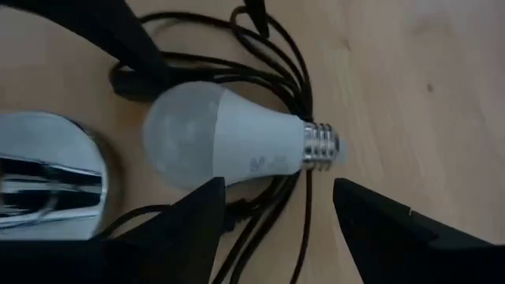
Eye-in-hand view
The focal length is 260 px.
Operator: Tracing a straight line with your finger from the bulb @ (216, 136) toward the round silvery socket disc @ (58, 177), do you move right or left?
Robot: left
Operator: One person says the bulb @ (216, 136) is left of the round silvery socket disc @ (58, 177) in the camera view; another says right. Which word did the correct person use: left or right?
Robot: right
